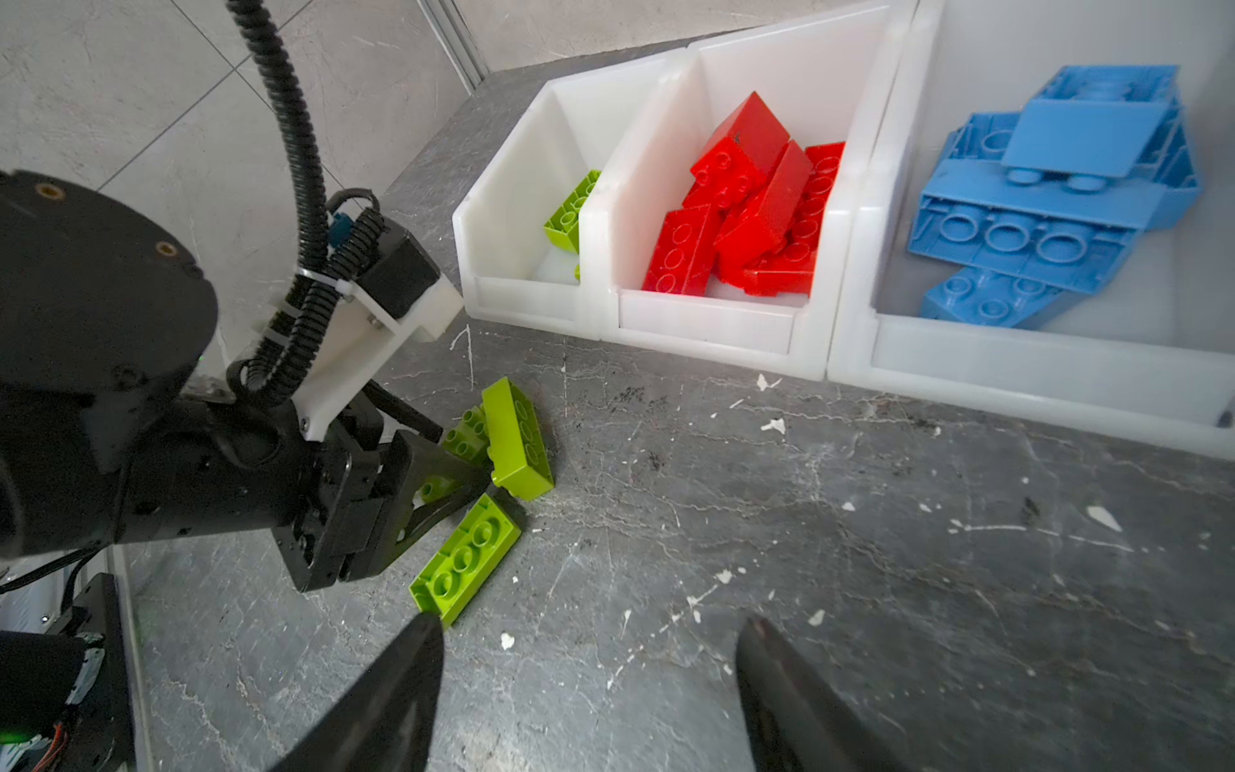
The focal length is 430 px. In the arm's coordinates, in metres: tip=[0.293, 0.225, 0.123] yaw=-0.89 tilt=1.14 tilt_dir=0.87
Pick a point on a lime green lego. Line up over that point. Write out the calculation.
Lime green lego: pixel (482, 540)
Going straight down, the gripper lands at: (694, 673)
Gap right in the picture ≈ -0.108 m
Gap up in the picture ≈ 0.065 m
Picture right, in the arm's axes = (cos(yaw), sin(yaw)) = (cos(-0.89), sin(-0.89)) = (0.629, -0.777)
Picture up, in the arm's axes = (-sin(yaw), cos(yaw)) = (0.777, 0.629)
Move = gap right × picture right + gap up × picture up = -0.108 × (0.629, -0.777) + 0.065 × (0.777, 0.629) = (-0.017, 0.125) m
Target = tip + move = (0.293, 0.225) + (-0.017, 0.125) = (0.276, 0.350) m
Length of the move = √((-0.017)² + 0.125²) = 0.126 m
Lined up before moving (within 0.02 m)? 0.126 ≥ 0.02, so no
